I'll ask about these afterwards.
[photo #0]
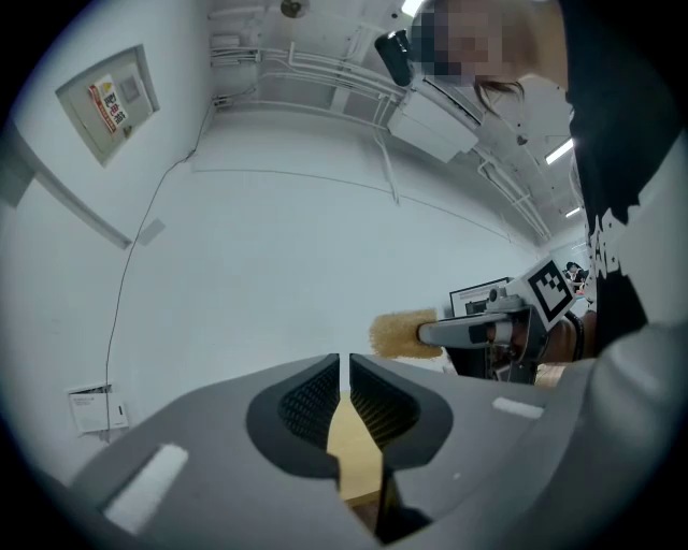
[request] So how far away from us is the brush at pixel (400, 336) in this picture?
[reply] I'd estimate 19.0 centimeters.
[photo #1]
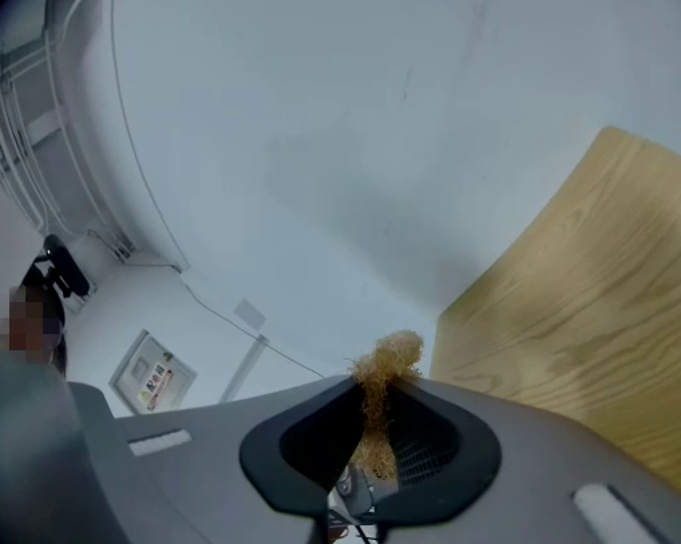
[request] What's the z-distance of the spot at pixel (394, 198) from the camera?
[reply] It's roughly 35.9 centimeters from the lens.
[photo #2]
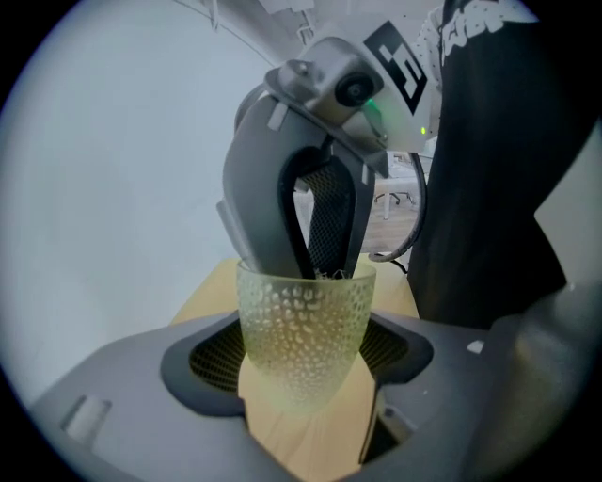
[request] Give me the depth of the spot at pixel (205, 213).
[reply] Close to 45.2 centimeters.
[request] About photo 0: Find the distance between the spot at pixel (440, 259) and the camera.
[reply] It's about 114.2 centimeters away.
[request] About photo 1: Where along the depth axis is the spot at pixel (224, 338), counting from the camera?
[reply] 103.4 centimeters, roughly.
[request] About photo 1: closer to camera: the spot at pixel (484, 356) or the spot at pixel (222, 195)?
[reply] It looks like the spot at pixel (484, 356) is nearer.
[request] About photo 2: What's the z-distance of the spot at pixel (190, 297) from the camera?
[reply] It's 37.8 centimeters away.
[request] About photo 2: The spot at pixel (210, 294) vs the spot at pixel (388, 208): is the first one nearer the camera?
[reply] yes
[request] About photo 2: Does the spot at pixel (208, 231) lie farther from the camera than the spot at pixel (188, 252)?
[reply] yes
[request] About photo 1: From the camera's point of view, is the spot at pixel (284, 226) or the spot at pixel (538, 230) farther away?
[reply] Probably the spot at pixel (284, 226).
